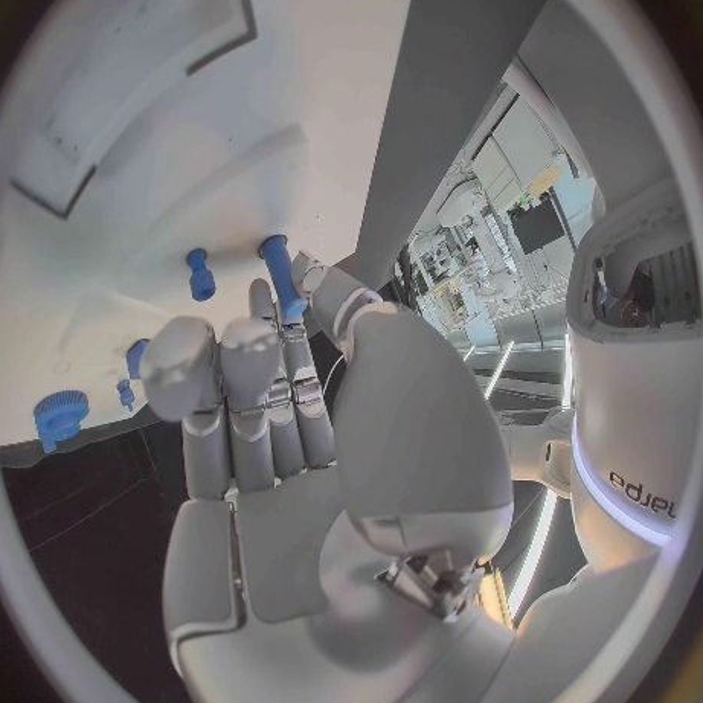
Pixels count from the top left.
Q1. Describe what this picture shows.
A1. A grey robot hand reaches toward blue plastic parts on a white table, with part of a white robot body and a cluttered room to the right.

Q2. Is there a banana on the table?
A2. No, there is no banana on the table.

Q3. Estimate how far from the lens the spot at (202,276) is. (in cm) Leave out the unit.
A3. 8.6

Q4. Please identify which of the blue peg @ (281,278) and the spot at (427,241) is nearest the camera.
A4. blue peg @ (281,278)

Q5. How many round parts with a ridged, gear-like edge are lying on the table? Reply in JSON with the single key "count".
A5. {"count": 1}

